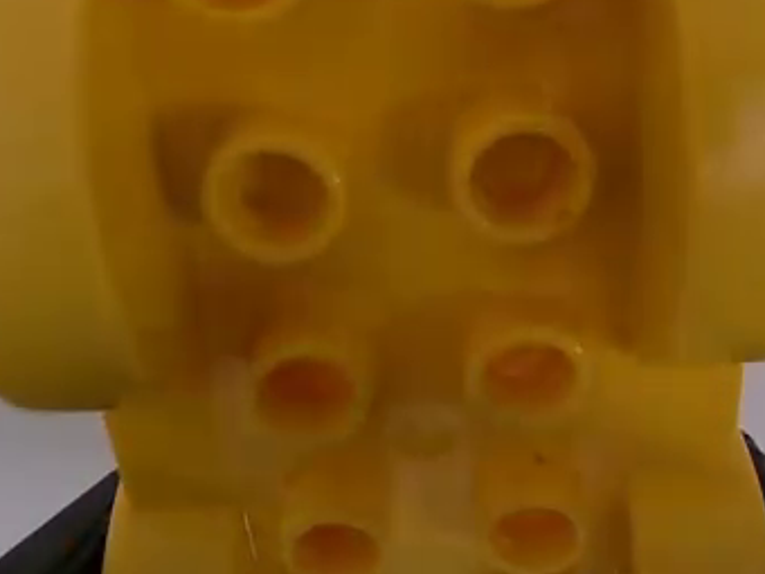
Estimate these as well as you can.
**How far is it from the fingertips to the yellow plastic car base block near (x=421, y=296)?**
1.5 inches

